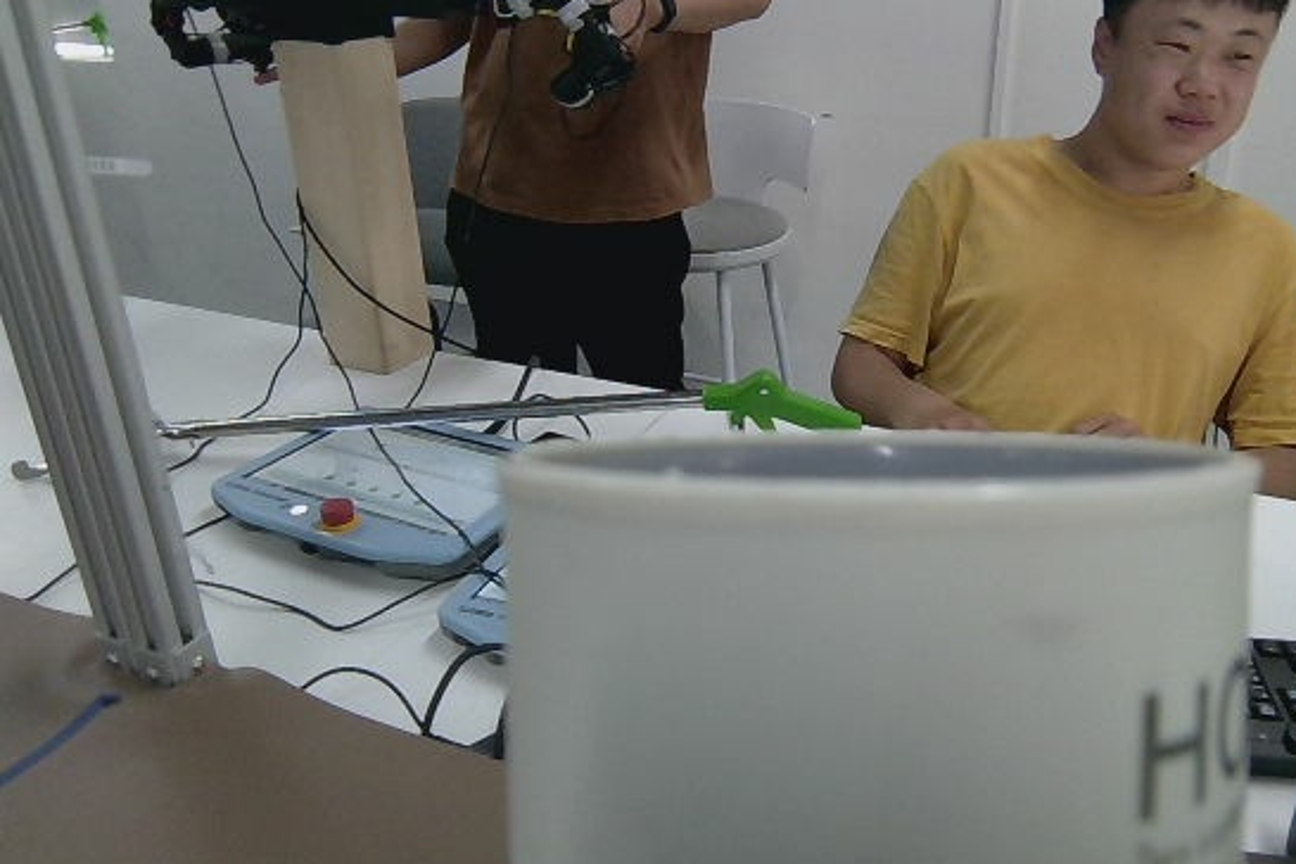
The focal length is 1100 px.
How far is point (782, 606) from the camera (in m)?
0.110
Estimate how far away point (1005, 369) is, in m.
1.271
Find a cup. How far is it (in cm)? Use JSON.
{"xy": [879, 706], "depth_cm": 11.0}
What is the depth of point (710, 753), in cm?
11.2
